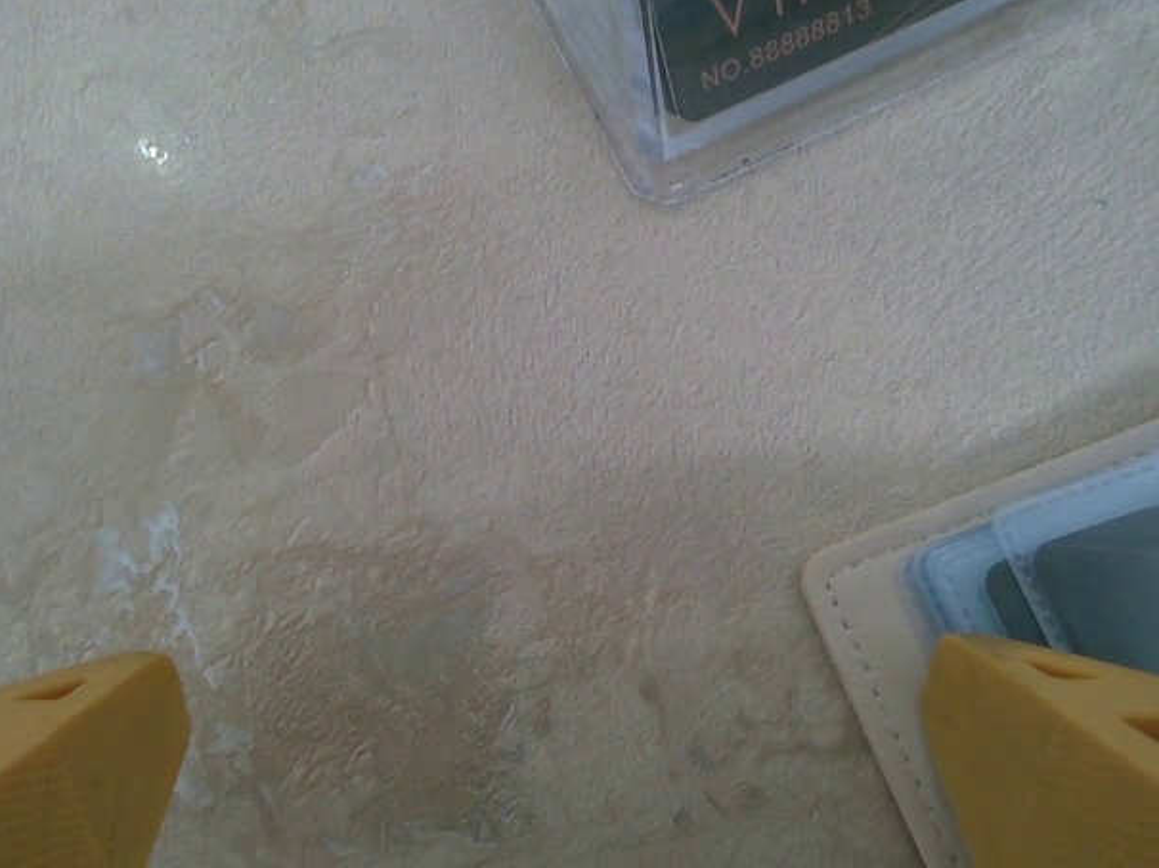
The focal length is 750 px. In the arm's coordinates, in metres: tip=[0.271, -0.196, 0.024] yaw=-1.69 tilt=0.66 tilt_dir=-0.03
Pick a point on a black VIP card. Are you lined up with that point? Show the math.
Black VIP card: pixel (744, 21)
Going straight down, the gripper lands at: (550, 664)
Gap right in the image ≈ 0.025 m
Gap up in the image ≈ 0.083 m
Image right, in the arm's axes = (cos(yaw), sin(yaw)) = (cos(-1.69), sin(-1.69)) = (-0.119, -0.993)
Image up, in the arm's axes = (-sin(yaw), cos(yaw)) = (0.993, -0.119)
Move = gap right × image right + gap up × image up = 0.025 × (-0.119, -0.993) + 0.083 × (0.993, -0.119) = (0.079, -0.035) m
Target = tip + move = (0.271, -0.196) + (0.079, -0.035) = (0.350, -0.231) m
Distance to move = √(0.079² + (-0.035)²) = 0.086 m
Lined up (within 0.02 m)? 0.086 ≥ 0.02, so no
